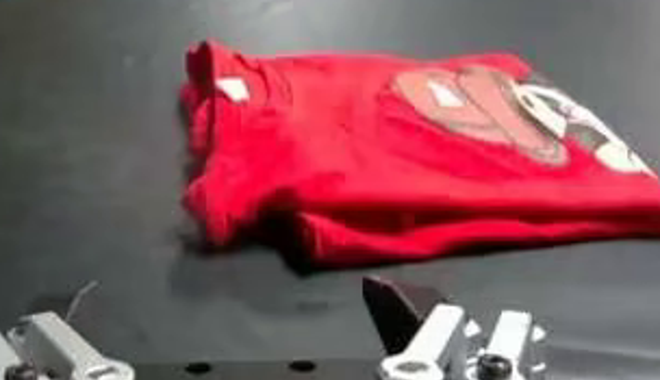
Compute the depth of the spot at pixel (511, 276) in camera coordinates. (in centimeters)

About 38.6 centimeters.

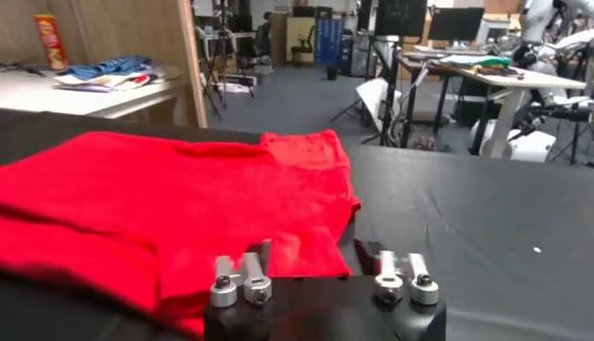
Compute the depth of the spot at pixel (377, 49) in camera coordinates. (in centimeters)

About 343.7 centimeters.

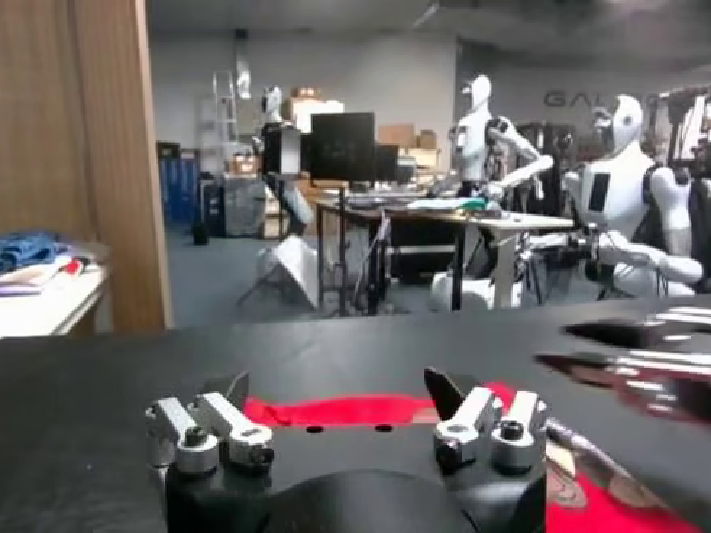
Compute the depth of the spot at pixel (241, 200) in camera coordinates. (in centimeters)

About 610.8 centimeters.

